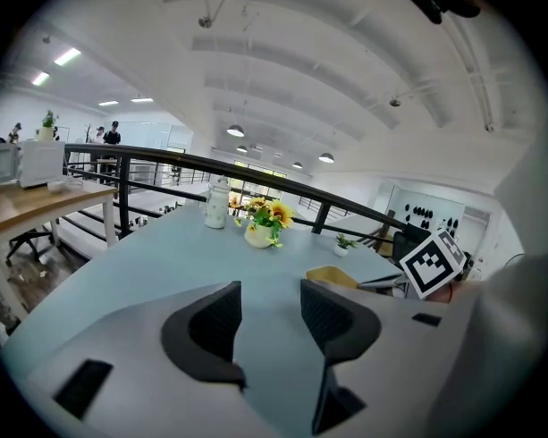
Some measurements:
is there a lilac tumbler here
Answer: no
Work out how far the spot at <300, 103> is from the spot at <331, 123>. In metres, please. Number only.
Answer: 1.16
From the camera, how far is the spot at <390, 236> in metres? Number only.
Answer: 3.14
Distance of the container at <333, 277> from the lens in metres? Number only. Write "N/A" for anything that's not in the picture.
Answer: 0.31
